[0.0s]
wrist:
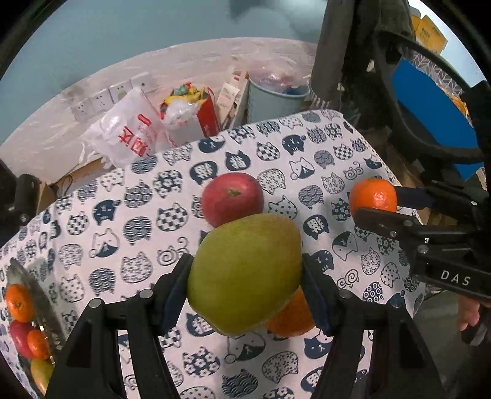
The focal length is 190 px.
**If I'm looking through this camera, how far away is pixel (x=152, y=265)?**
0.196 meters.

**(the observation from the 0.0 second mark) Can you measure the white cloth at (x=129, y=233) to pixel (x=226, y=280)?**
0.186 meters.

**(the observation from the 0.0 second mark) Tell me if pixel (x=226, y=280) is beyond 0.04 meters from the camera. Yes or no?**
Yes.

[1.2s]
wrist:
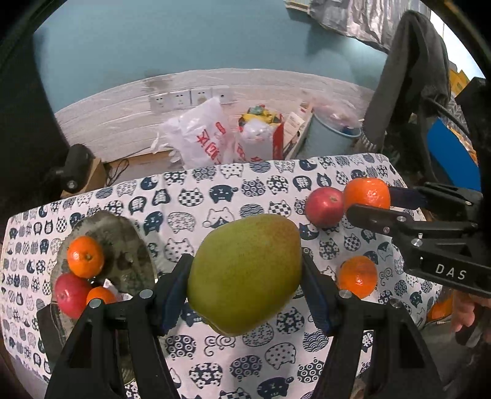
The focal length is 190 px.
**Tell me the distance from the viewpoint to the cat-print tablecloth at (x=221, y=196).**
0.307 meters.

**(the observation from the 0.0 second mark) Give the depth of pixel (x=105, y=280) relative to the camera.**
0.170 meters.

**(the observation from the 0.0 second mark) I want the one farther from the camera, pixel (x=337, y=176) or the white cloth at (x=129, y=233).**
Pixel (x=337, y=176).

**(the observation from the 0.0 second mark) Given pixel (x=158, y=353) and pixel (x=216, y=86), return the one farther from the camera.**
Pixel (x=216, y=86).

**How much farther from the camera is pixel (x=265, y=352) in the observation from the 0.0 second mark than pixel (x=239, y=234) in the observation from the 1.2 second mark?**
0.072 meters.

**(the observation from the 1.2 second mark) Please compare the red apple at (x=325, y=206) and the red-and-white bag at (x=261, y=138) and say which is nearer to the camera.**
The red apple.

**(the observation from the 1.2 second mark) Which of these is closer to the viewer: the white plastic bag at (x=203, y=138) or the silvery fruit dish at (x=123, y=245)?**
The silvery fruit dish.

